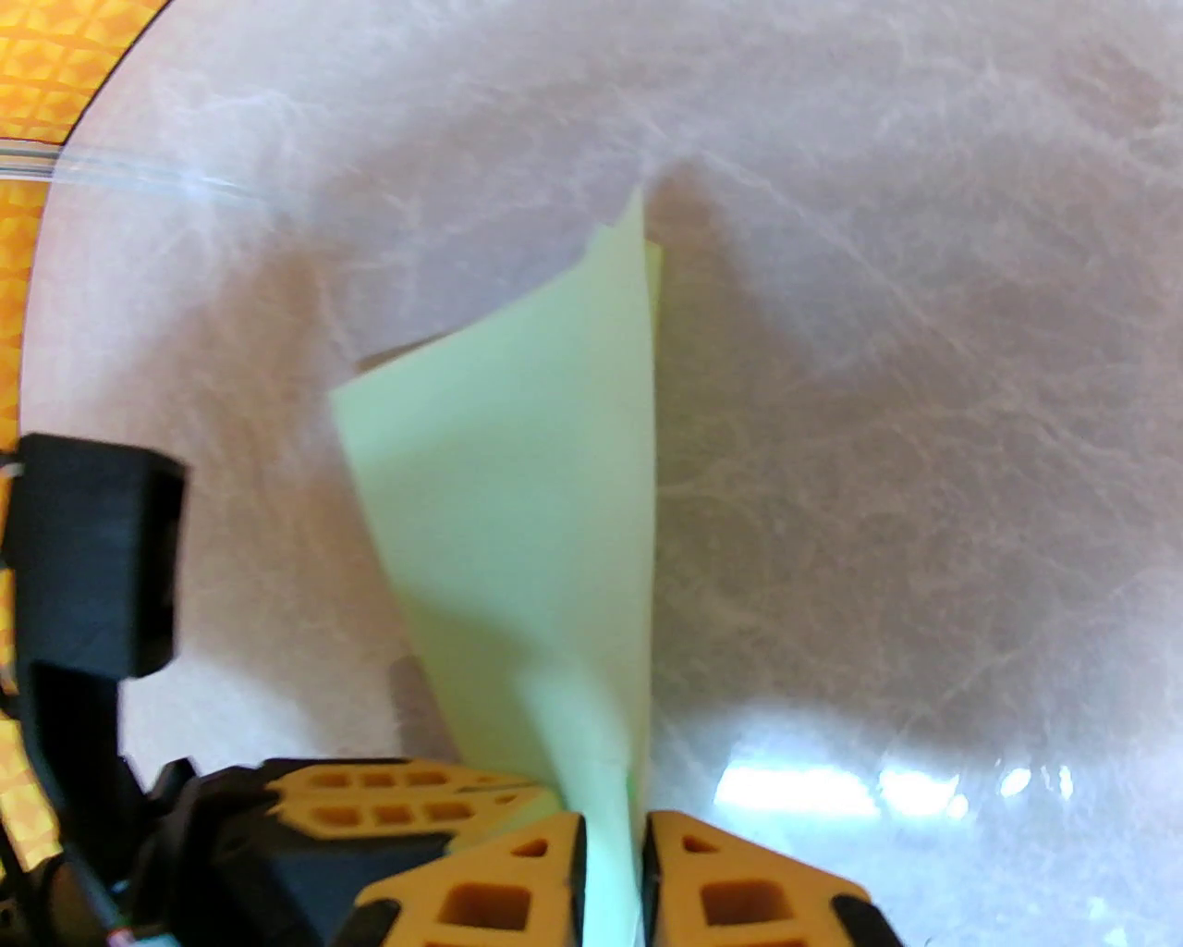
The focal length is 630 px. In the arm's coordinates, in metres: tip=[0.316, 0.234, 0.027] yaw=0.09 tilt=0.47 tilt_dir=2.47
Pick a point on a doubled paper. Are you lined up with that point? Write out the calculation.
Doubled paper: at (517, 518)
Where the gripper would land: (671, 728)
Gap right in the picture ≈ -0.037 m
Gap up in the picture ≈ 0.040 m
Picture right, in the arm's axes = (cos(yaw), sin(yaw)) = (cos(0.09), sin(0.09)) = (0.996, 0.090)
Picture up, in the arm's axes = (-sin(yaw), cos(yaw)) = (-0.090, 0.996)
Move = gap right · picture right + gap up · picture up = -0.037 · (0.996, 0.090) + 0.040 · (-0.090, 0.996) = (-0.040, 0.037) m
Goal = tip + move = (0.316, 0.234) + (-0.040, 0.037) = (0.276, 0.271) m
Distance to move = √((-0.040)² + 0.037²) = 0.054 m
Lined up (within 0.02 m)? 0.054 ≥ 0.02, so no
